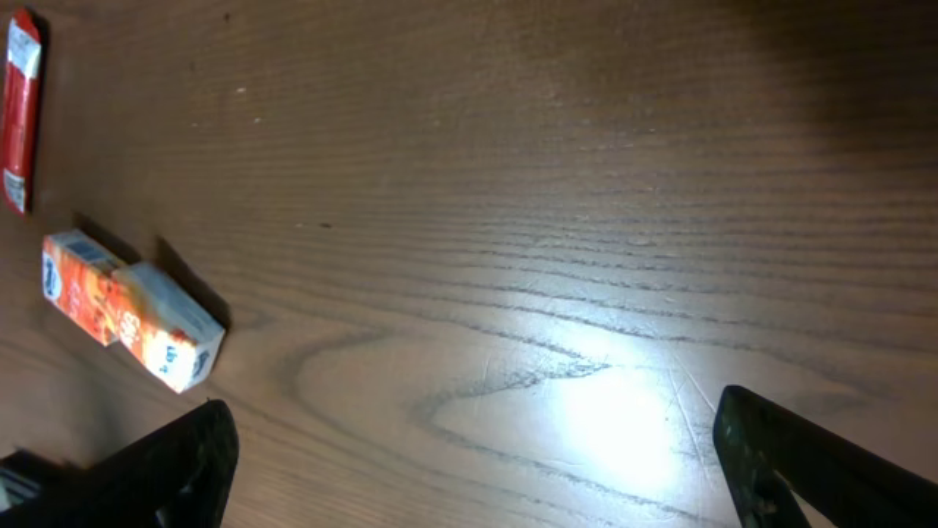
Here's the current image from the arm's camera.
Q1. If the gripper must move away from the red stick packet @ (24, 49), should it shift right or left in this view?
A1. right

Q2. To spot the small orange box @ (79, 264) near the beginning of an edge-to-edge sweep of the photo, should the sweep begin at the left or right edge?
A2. left

